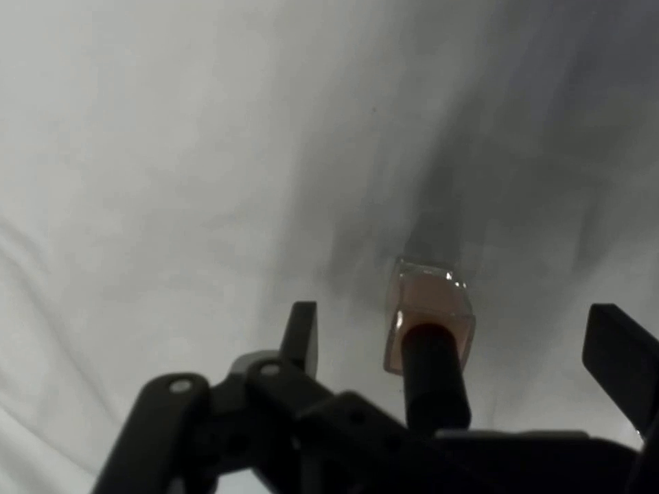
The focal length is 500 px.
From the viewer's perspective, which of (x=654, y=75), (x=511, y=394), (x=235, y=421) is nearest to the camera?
(x=235, y=421)

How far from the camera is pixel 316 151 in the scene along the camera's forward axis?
0.190m

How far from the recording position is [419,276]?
0.180 metres

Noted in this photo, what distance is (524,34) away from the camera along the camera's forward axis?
0.168 m

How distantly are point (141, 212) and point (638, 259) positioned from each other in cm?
19.6

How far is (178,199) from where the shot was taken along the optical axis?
202 mm

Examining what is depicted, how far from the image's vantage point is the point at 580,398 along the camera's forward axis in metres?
0.210

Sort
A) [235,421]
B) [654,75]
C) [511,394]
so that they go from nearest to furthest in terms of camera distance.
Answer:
[235,421]
[654,75]
[511,394]

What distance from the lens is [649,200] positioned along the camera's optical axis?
180 mm

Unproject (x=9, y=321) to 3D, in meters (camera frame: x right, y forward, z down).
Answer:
(-0.141, 0.230, 0.033)

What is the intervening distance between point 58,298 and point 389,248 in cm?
14.4

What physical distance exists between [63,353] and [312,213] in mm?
132

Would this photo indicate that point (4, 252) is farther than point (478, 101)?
Yes

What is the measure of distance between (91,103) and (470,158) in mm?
143

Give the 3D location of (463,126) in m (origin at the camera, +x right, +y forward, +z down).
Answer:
(0.048, 0.180, -0.044)

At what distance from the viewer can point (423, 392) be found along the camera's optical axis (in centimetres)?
12.9

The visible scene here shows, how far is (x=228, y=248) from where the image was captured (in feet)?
0.679

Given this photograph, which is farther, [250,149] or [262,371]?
[250,149]

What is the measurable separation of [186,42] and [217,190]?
5.4 centimetres

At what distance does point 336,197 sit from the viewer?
0.638 ft

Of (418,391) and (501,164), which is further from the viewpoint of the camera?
(501,164)

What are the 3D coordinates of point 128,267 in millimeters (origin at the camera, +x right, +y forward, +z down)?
(-83, 215, 8)

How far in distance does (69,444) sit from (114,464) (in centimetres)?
19.2
